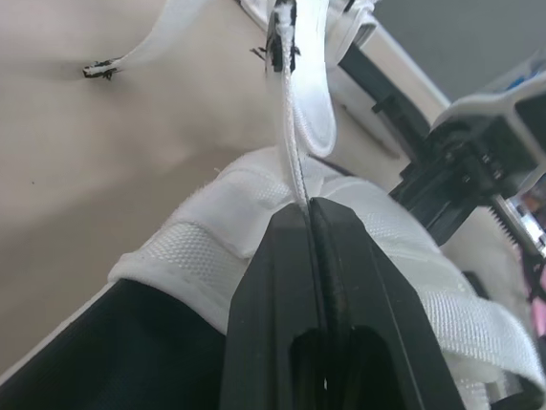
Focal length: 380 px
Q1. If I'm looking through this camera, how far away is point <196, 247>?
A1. 10 cm

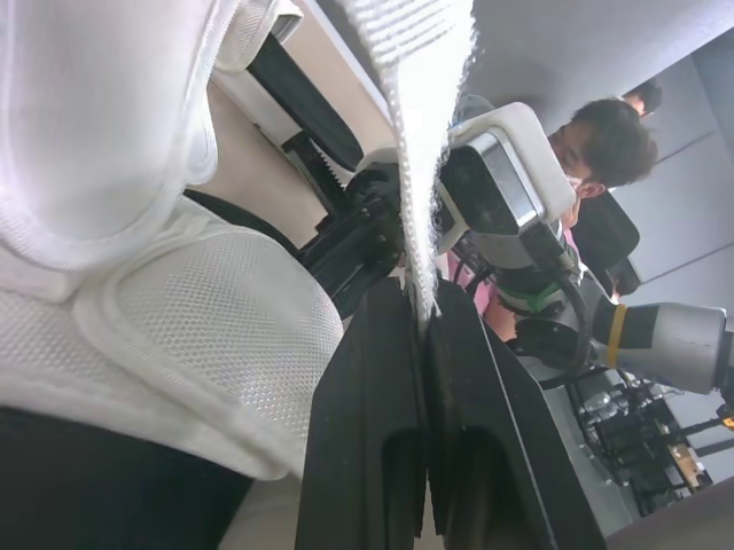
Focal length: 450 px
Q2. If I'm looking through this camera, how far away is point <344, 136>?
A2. 36 cm

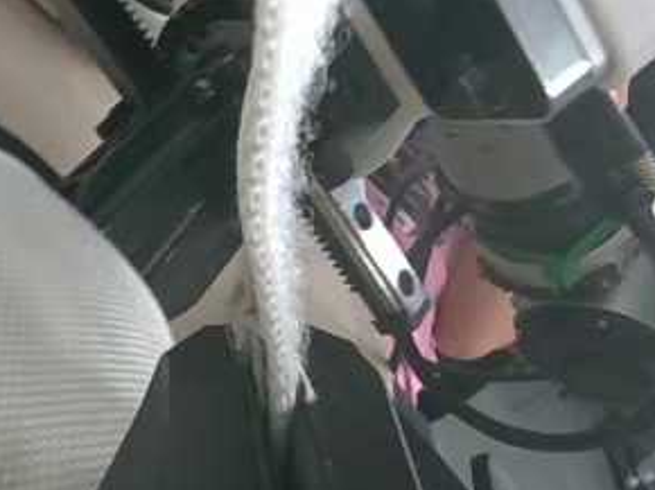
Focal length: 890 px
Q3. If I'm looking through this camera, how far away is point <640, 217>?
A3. 19 cm

